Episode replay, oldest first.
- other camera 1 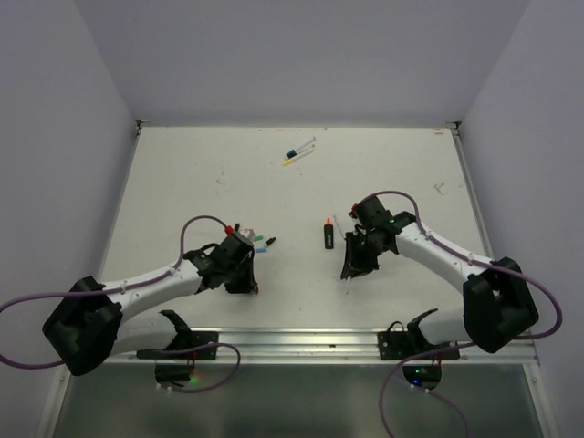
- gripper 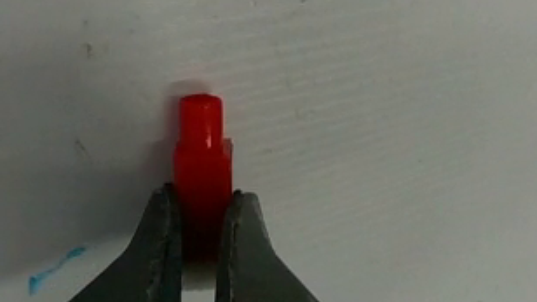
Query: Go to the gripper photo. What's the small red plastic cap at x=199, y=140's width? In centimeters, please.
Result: My estimate is 1.2 cm.
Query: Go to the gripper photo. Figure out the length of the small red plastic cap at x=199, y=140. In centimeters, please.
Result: It measures roughly 3.6 cm.
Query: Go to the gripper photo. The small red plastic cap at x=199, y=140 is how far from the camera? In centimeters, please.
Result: About 14.2 cm from the camera.
